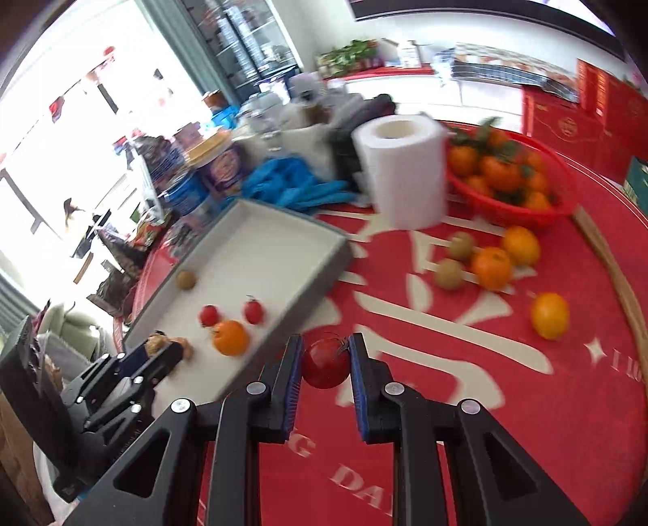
Quick one: depth of the tray at 283,239? (in centimeters) Answer: ~30.4 cm
Is the camera more than 70 cm away from the point at 386,79? True or false? Answer: True
Now find how far the paper roll at 405,170 is from the tray at 283,239. (in centimeters) Answer: ~16.9 cm
In this picture, how far from the camera is the paper roll at 405,170? (in centimeters) Answer: ~19.4 cm
The point at 267,409 or the red tomato at 326,363, which one's closer? Answer: The point at 267,409
Which is the more distant of the point at 443,394 and the point at 363,270? Answer: The point at 363,270
Give me the range from the camera to the point at 521,200. (in centimeters) Answer: ~18.5 cm
